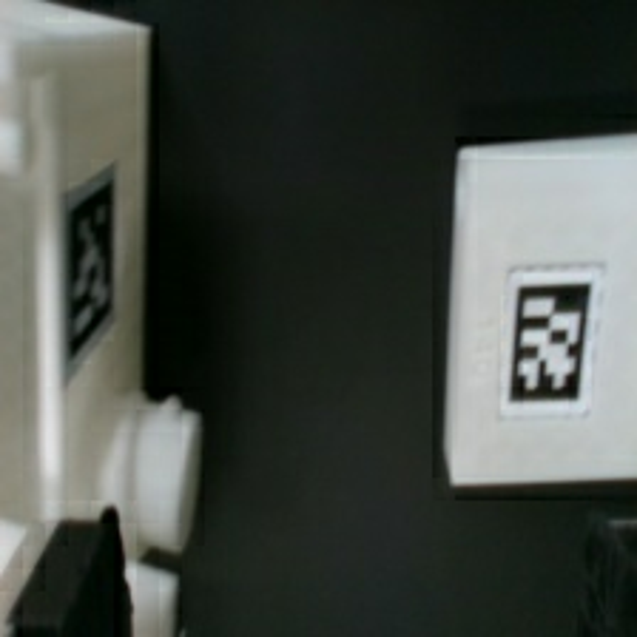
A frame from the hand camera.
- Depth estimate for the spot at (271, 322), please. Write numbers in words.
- fourteen centimetres
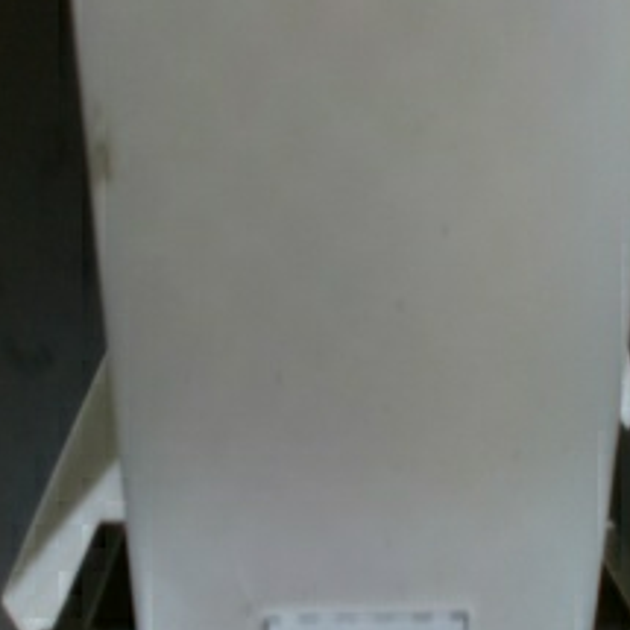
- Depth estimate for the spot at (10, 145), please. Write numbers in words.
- twenty centimetres
